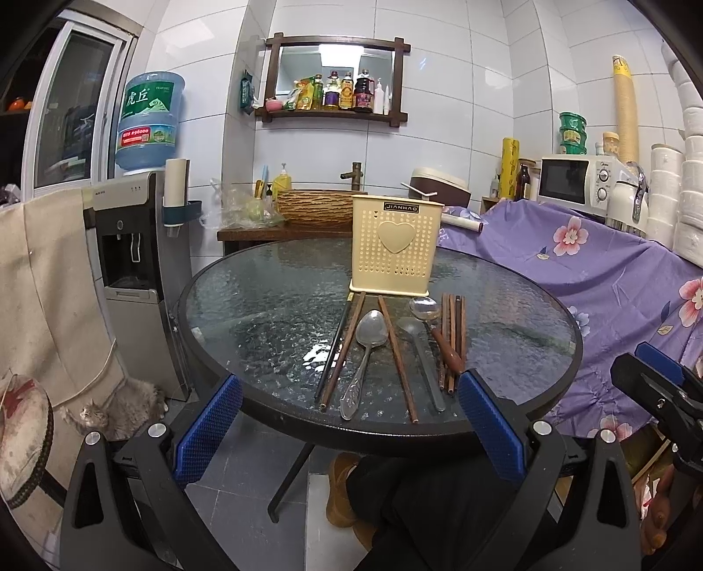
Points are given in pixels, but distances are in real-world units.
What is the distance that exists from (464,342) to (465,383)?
0.734ft

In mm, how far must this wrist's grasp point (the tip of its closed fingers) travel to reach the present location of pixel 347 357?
149

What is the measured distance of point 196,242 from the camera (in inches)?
39.17

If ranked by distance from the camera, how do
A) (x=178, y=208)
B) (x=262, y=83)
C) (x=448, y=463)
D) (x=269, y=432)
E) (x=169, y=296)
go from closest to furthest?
(x=448, y=463) → (x=178, y=208) → (x=169, y=296) → (x=269, y=432) → (x=262, y=83)

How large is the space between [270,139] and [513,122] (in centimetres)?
143.5

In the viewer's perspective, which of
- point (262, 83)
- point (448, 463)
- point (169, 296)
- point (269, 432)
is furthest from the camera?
point (262, 83)

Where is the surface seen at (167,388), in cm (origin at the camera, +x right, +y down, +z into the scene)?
(-79.7, 40.4, 92.3)

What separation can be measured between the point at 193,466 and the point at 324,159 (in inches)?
56.16

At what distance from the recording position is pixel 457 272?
0.599 meters

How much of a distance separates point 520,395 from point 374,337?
0.575 feet

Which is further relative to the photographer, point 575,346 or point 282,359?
point 575,346

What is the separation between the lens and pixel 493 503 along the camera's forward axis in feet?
0.565

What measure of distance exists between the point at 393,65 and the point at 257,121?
796mm

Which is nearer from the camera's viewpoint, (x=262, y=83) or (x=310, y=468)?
(x=310, y=468)

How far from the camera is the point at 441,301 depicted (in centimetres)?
43.1

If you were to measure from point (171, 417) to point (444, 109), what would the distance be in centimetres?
202.0

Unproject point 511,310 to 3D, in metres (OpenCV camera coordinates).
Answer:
(0.283, 0.026, 0.416)

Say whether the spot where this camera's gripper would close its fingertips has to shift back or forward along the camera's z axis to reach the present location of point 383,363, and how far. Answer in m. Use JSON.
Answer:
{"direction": "forward", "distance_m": 0.140}

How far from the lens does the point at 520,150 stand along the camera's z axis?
3.811 ft

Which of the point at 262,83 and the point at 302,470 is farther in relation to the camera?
the point at 262,83

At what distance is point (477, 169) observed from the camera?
51.40 inches

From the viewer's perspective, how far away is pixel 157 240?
2.421 ft

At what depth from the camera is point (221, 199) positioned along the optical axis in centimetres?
93.4

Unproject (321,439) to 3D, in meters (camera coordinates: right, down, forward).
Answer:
(-0.024, 0.115, 0.192)

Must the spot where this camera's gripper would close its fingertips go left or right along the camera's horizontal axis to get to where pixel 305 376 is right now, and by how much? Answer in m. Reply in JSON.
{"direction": "left", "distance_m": 0.043}

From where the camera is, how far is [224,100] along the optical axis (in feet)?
2.533

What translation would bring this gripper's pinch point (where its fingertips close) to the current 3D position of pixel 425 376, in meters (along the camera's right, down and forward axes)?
(0.074, 0.045, 0.123)
